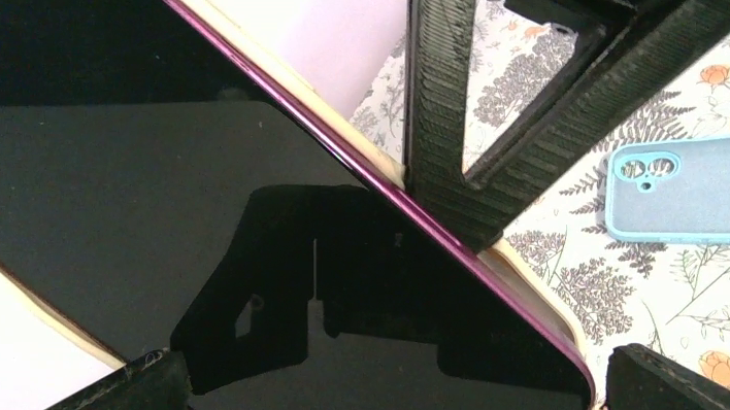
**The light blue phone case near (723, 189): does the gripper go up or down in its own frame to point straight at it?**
Down.

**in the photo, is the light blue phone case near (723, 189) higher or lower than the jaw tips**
Higher.

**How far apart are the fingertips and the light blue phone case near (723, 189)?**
About 29.6cm.

